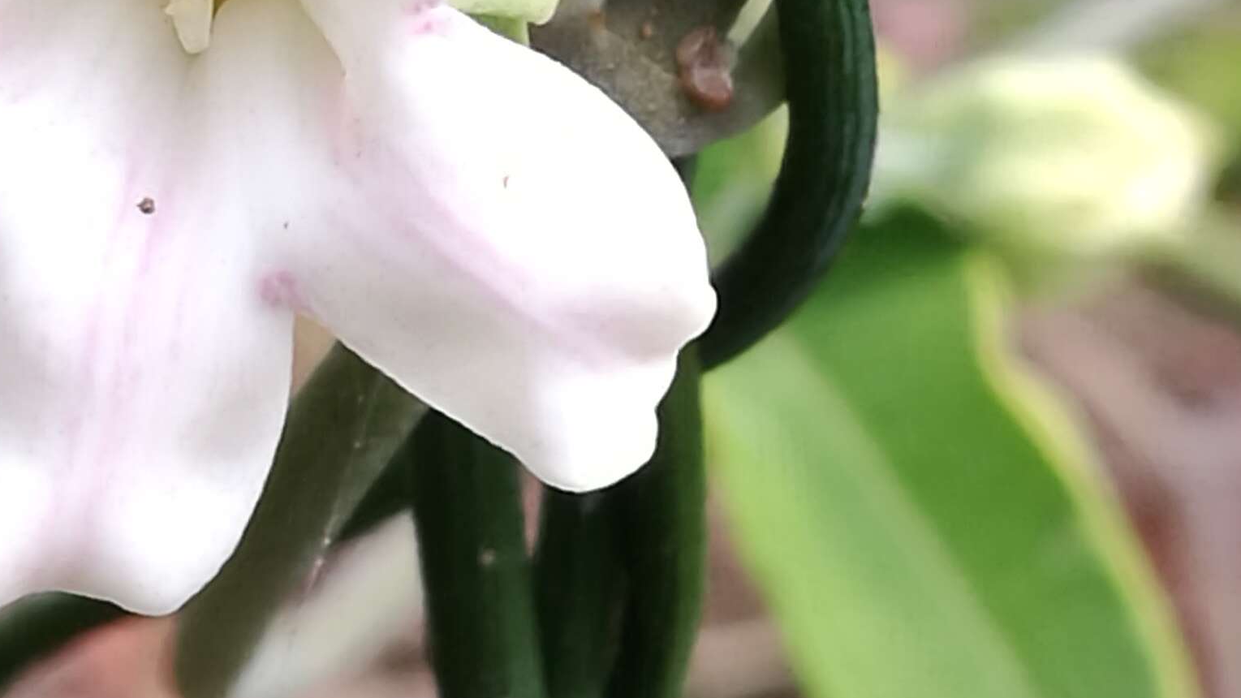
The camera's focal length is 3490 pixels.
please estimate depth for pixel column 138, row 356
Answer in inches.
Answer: 6.7 in
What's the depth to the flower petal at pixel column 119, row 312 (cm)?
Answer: 17.2 cm
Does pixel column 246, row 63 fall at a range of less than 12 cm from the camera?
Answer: nope
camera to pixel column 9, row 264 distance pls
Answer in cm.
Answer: 17.3 cm
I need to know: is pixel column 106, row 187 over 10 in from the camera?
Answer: nope
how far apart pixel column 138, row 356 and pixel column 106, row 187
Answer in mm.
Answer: 11 mm
